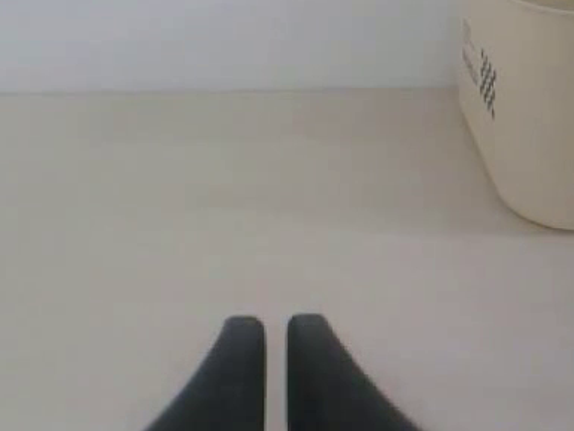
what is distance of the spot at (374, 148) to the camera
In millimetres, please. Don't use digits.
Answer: Five hundred sixty-seven millimetres.
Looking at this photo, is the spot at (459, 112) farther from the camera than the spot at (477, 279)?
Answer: Yes.
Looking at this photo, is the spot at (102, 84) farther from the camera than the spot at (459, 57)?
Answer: Yes.
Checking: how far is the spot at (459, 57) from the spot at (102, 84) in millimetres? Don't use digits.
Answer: Three hundred twenty-seven millimetres.
